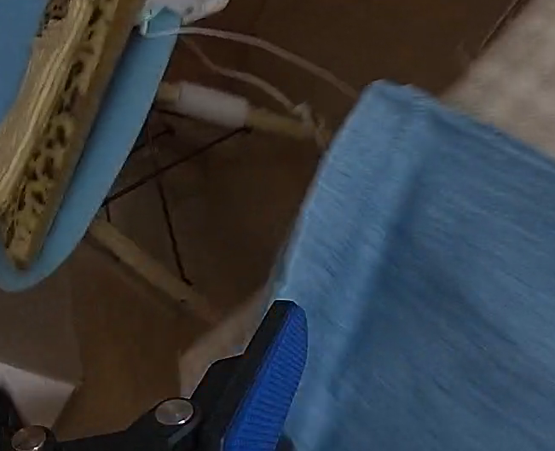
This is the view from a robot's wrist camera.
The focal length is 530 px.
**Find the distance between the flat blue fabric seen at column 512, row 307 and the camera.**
Around 199 mm.

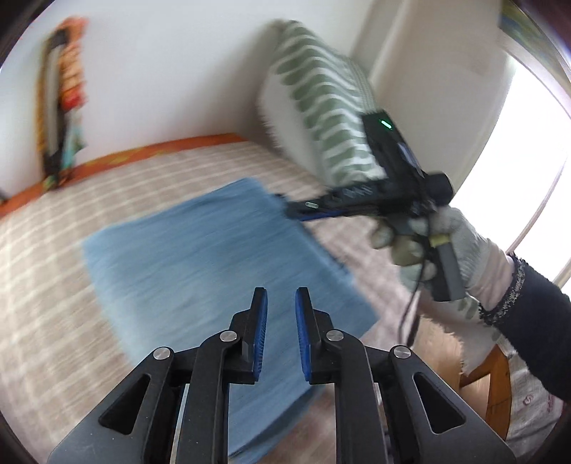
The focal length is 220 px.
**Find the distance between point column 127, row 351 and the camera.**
Around 157 mm.

